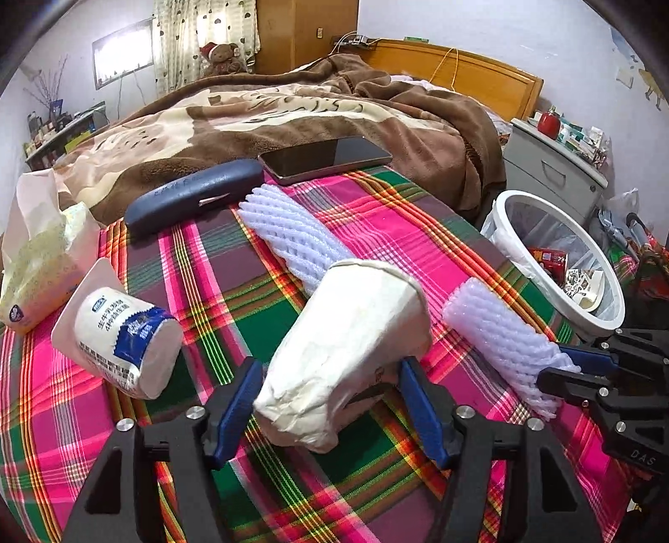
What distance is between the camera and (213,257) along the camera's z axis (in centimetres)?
18.1

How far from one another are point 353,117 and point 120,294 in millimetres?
603

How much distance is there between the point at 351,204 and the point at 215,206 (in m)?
0.13

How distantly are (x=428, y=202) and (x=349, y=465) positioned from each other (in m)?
0.24

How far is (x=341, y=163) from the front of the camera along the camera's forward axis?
27.7 centimetres

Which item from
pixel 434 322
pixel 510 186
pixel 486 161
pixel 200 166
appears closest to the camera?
pixel 434 322

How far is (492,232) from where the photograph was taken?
0.862 feet

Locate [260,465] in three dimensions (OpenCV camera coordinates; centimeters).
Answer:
(-3.6, 9.1, 9.4)

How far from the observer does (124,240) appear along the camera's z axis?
0.19 meters

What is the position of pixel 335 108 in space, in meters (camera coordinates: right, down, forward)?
(0.003, -0.461, 0.624)

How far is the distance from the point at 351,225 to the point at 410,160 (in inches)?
18.04

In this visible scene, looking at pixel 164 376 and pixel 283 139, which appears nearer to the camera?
pixel 164 376

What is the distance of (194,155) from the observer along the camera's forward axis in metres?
0.35

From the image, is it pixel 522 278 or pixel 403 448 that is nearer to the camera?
pixel 403 448

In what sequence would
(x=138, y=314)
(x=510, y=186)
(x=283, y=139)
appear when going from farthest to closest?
(x=510, y=186), (x=283, y=139), (x=138, y=314)

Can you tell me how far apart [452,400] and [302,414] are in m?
0.05

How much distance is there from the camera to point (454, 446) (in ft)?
0.19

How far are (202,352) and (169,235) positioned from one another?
5.00 inches

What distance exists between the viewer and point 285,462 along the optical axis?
9.6 centimetres

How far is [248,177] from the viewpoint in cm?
22.5

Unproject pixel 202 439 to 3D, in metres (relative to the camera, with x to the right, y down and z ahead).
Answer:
(-0.042, 0.052, 0.060)

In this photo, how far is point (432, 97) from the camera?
27.26 inches
